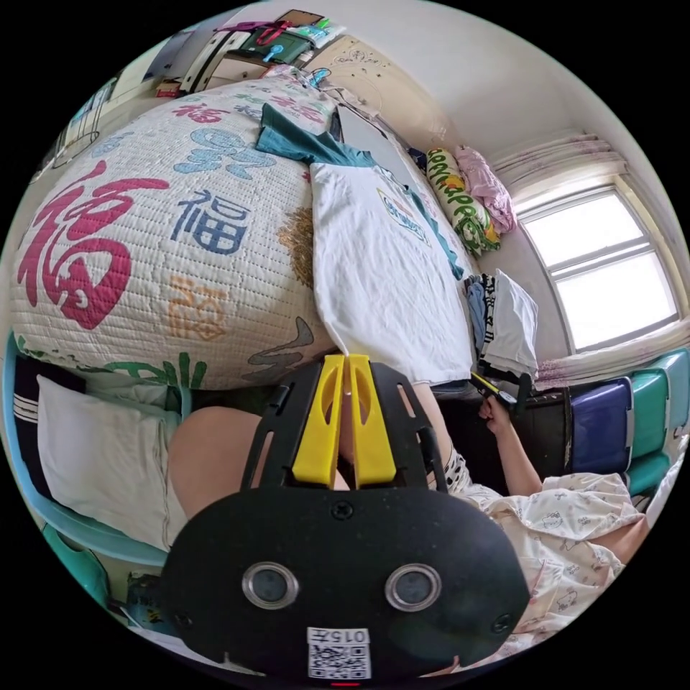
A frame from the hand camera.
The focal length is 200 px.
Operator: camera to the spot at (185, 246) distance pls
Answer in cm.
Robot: 18.9 cm.
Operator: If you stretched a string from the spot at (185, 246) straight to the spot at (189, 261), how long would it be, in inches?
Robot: 1.0 in.
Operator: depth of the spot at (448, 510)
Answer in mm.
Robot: 44 mm.
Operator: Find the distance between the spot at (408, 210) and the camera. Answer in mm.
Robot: 706 mm.
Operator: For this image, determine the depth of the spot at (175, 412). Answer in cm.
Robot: 47.0 cm.
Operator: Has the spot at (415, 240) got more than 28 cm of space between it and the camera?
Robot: Yep.
